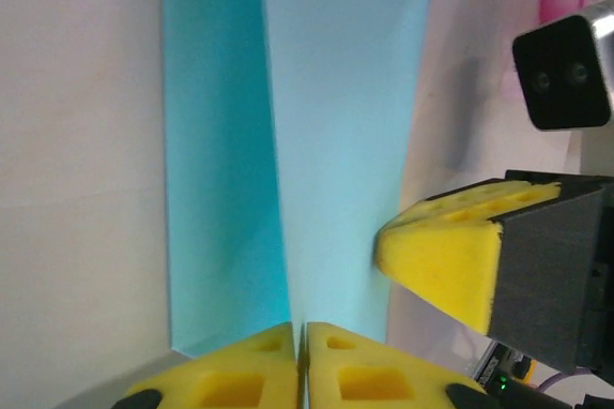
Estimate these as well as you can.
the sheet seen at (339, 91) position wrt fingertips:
Right by 9 millimeters, up by 46 millimeters and forward by 43 millimeters.
